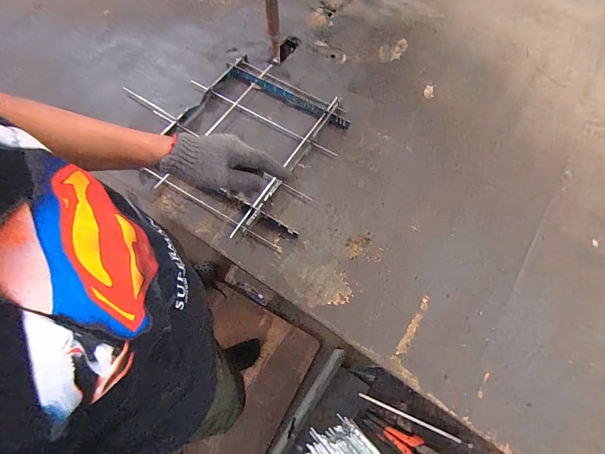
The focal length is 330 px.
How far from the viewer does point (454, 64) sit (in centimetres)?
80.1

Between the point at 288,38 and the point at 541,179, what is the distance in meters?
0.652

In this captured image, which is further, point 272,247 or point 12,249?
point 272,247

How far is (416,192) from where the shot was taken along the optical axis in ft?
2.138

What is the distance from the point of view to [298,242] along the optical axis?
1.970 feet

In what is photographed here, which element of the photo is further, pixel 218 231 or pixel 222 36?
pixel 222 36

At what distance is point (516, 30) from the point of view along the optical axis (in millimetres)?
827

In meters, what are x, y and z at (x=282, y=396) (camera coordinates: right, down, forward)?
(-0.077, 0.648, 1.252)

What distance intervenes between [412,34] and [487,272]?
619 mm

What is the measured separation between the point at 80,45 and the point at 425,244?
2.943 feet

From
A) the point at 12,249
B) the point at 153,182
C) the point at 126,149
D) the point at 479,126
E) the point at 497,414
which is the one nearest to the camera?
the point at 12,249

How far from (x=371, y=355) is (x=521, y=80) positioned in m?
0.734

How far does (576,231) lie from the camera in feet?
2.039

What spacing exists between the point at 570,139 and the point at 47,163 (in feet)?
3.004

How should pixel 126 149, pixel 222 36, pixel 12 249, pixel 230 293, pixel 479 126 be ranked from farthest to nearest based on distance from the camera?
pixel 230 293, pixel 222 36, pixel 479 126, pixel 126 149, pixel 12 249

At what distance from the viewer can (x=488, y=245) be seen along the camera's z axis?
1.994 feet

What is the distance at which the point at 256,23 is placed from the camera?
824 mm

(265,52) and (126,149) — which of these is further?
(265,52)

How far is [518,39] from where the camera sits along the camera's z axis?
81.5 centimetres

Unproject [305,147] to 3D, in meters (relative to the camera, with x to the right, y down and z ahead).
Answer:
(0.006, -0.165, 0.678)

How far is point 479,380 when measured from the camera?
516 mm

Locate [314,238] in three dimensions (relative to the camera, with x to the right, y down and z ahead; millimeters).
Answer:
(23, 22, 609)

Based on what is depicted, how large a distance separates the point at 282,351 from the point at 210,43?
3.608 ft
